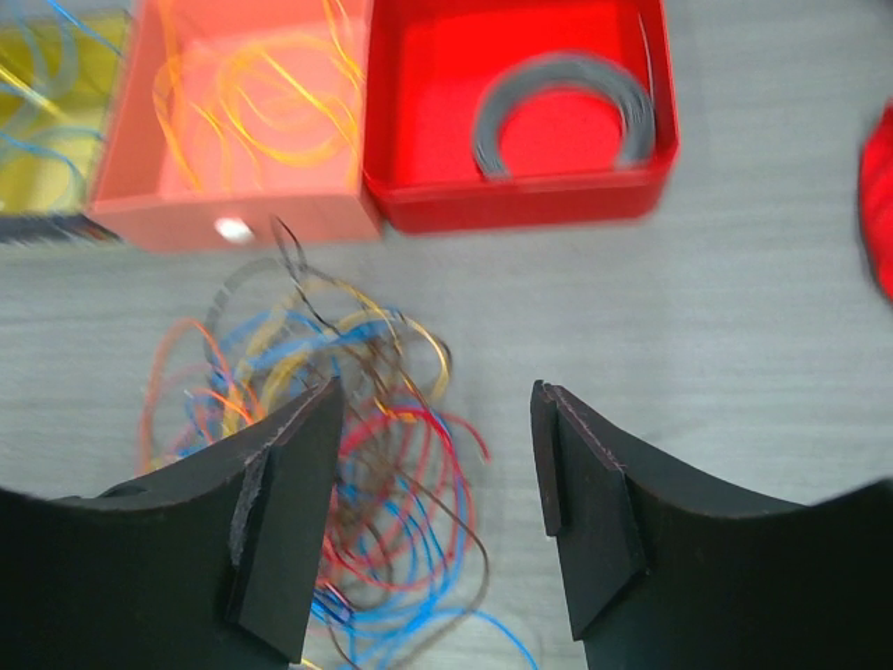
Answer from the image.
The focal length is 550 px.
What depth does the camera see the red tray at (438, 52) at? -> approximately 41.3 centimeters
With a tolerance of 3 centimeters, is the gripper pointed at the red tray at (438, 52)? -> no
